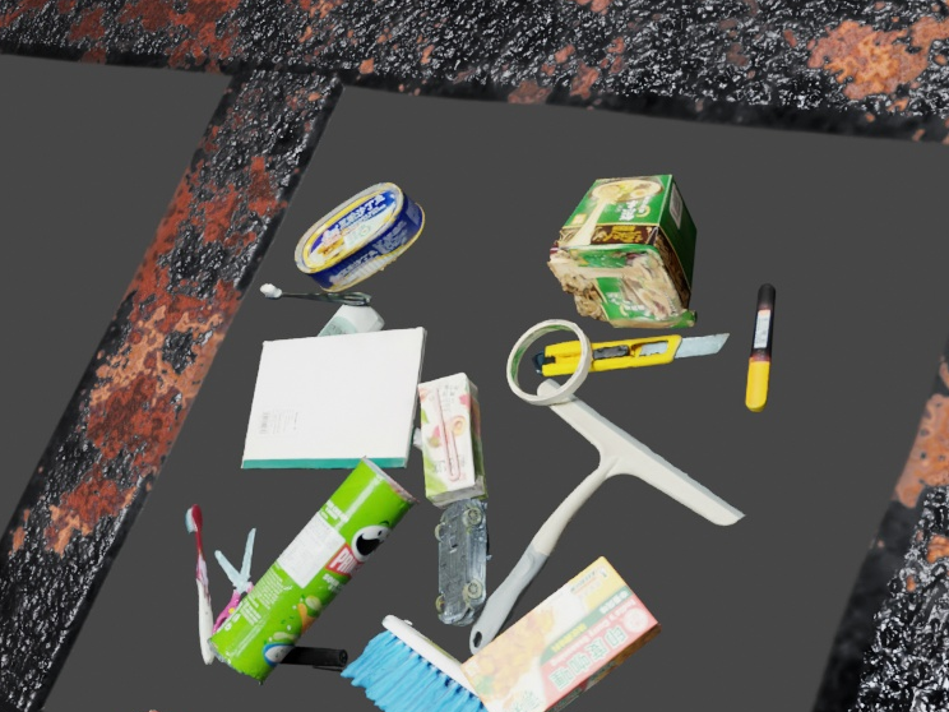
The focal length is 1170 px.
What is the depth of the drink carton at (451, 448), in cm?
113.1
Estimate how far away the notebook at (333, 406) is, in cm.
123.4
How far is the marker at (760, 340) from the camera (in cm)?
102.5
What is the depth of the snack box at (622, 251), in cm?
107.8
